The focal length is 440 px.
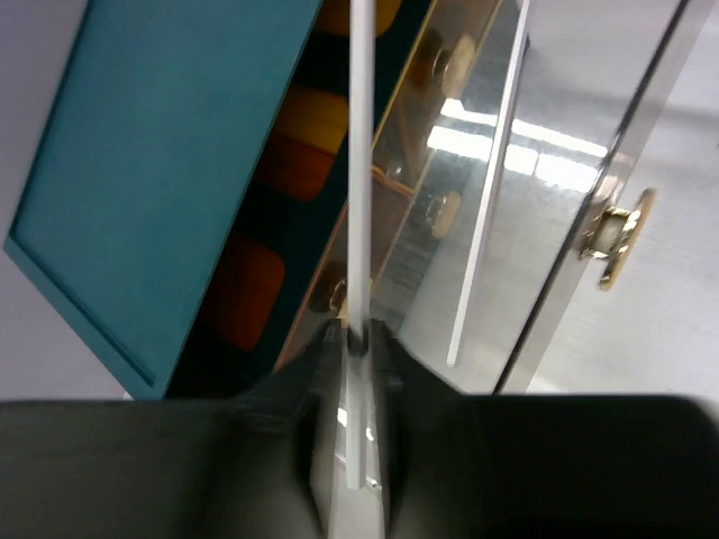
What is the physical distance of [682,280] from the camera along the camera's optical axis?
30.1 cm

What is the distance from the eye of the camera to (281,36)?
0.684ft

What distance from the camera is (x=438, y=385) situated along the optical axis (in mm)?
88

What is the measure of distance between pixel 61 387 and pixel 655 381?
622 millimetres

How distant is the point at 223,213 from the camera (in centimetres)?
21.3

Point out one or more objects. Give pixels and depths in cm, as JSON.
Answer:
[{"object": "open drawer", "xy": [539, 168], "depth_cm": 36.1}]

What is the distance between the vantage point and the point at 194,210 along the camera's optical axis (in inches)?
8.87

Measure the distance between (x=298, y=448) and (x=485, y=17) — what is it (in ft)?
1.11

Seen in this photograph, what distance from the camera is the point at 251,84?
21.5cm

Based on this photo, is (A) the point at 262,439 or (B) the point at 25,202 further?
(B) the point at 25,202

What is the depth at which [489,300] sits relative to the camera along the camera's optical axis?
36.9 cm

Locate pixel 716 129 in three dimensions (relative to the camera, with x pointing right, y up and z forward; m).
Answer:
(0.249, 0.095, 0.302)

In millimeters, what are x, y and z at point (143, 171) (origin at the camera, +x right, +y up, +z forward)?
(-123, 56, 256)

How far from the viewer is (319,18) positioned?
28.3cm

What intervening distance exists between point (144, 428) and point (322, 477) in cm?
6.0

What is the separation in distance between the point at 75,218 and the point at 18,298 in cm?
25.1

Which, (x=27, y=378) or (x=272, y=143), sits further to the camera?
(x=27, y=378)

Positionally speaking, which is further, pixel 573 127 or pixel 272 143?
pixel 573 127
